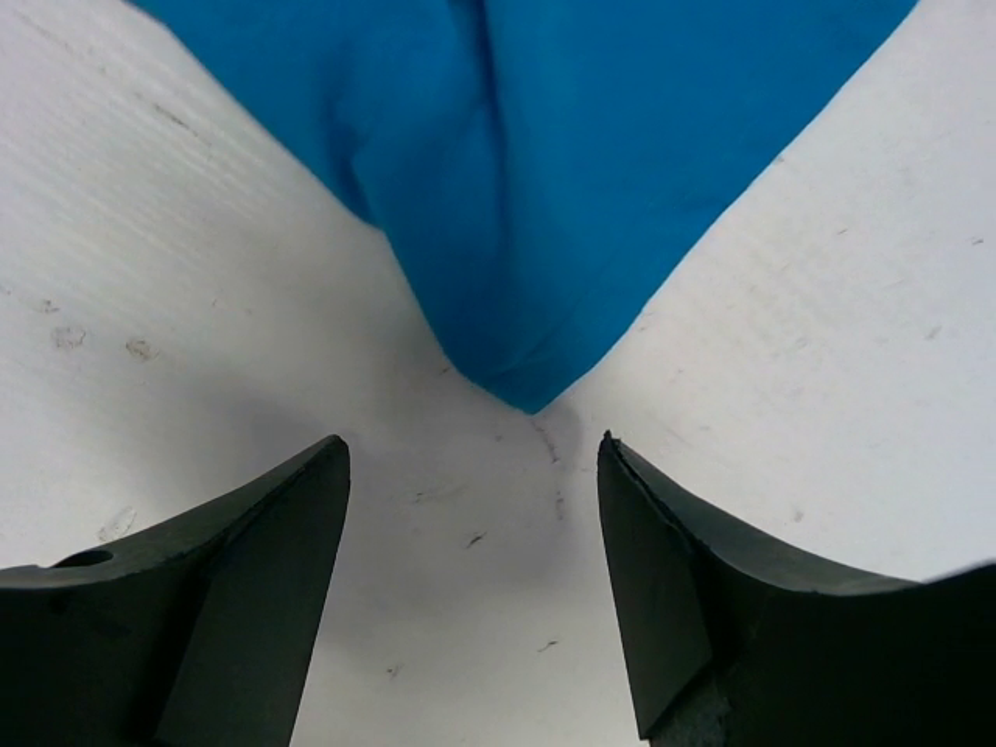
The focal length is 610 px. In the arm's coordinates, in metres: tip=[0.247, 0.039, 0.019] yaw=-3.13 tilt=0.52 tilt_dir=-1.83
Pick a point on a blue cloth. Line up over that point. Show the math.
Blue cloth: at (540, 151)
Going straight down, the gripper lands at: (467, 427)
Offset right in the image ≈ 0.016 m
Offset up in the image ≈ 0.069 m
Image right, in the arm's axes = (cos(yaw), sin(yaw)) = (cos(-3.13), sin(-3.13)) = (-1.000, -0.012)
Image up, in the arm's axes = (-sin(yaw), cos(yaw)) = (0.012, -1.000)
Move = offset right × image right + offset up × image up = 0.016 × (-1.000, -0.012) + 0.069 × (0.012, -1.000) = (-0.015, -0.069) m
Goal = tip + move = (0.247, 0.039) + (-0.015, -0.069) = (0.232, -0.030) m
Distance to move = √((-0.015)² + (-0.069)²) = 0.071 m
Lined up before moving (within 0.02 m)? 0.071 ≥ 0.02, so no
